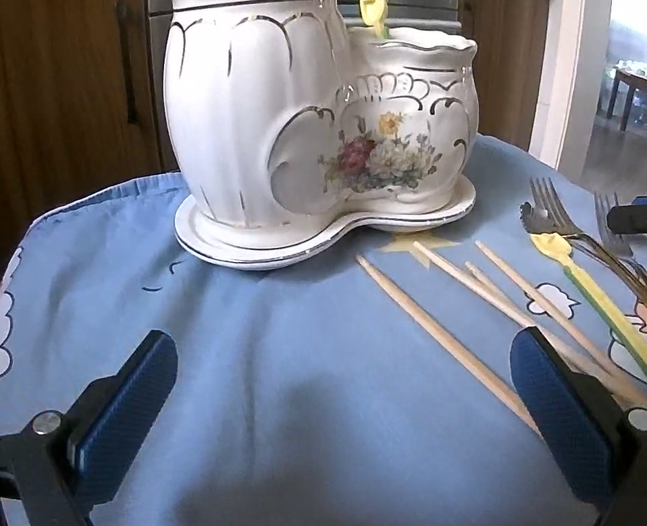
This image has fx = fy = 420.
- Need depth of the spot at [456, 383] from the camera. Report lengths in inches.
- 6.3 inches
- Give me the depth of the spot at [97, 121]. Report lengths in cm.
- 43.1 centimetres
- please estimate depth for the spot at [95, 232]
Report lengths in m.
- 0.234 metres
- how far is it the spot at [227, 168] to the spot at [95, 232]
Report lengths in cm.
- 12.1 centimetres
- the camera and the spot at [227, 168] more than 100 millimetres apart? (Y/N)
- Y
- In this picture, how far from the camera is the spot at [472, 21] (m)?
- 0.720 metres
